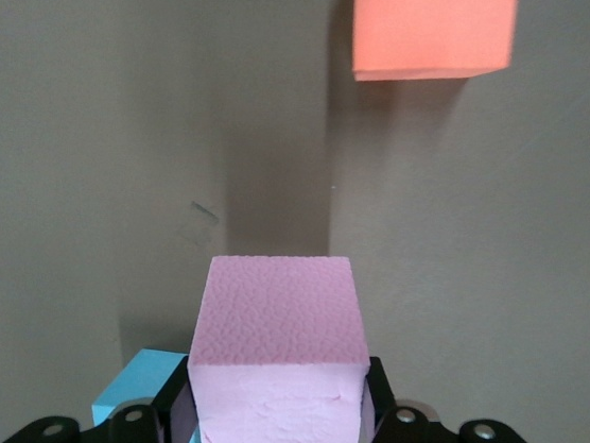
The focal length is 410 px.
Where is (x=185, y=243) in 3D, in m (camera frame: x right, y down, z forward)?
(-0.070, 0.014, 0.263)

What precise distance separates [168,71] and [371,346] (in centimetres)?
20.8

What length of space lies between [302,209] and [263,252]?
37 millimetres

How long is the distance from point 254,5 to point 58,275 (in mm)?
214

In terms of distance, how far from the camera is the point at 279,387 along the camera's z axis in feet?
0.453

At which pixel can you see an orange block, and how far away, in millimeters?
(435,22), 157 millimeters

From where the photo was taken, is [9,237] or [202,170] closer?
[202,170]

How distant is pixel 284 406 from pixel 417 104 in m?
0.166

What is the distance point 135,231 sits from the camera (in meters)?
0.265

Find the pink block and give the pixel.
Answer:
(275, 374)

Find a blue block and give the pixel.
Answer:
[138,396]

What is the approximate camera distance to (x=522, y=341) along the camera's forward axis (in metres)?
0.248

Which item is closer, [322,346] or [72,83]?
[322,346]

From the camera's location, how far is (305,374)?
0.136 metres

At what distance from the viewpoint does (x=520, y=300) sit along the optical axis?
0.242m

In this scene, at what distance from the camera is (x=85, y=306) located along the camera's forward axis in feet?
0.937

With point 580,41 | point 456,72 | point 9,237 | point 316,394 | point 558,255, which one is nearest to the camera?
point 316,394

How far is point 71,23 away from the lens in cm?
23.7

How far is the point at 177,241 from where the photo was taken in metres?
0.263

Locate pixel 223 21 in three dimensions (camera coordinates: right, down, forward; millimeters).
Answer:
(-39, -108, 226)
